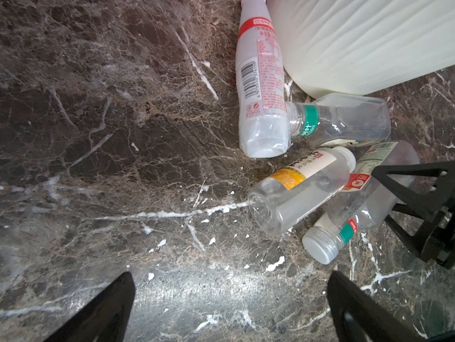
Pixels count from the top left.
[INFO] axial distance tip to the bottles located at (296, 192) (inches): 4.4
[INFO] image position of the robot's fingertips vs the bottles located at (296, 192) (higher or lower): lower
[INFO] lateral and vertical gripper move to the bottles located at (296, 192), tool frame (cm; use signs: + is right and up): (+7.0, -2.4)
